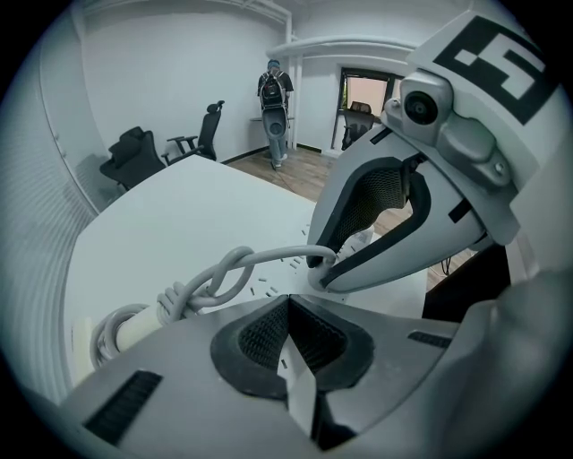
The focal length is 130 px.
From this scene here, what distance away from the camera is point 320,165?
2287 millimetres

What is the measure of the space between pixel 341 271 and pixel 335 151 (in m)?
3.141

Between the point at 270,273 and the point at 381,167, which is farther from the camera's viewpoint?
the point at 270,273

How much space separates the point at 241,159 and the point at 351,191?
2.939 metres

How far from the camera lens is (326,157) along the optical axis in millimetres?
2574

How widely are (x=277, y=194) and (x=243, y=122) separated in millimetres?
2709

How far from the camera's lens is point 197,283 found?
0.081 meters

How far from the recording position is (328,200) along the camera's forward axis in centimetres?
10.4

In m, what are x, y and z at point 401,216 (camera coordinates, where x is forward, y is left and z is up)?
(1.386, -1.470, 0.158)

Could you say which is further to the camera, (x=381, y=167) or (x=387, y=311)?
(x=387, y=311)

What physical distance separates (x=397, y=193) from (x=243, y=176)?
32.0cm

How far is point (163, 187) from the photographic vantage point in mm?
303

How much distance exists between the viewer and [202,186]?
295 millimetres

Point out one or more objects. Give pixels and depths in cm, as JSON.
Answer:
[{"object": "power strip", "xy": [271, 287], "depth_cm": 11.3}]

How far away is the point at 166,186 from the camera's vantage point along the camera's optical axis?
0.309 m

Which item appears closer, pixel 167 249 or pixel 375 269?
pixel 375 269

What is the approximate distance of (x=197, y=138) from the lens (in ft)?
5.290

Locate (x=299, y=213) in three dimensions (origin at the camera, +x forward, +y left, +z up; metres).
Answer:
(0.233, -0.024, 0.027)
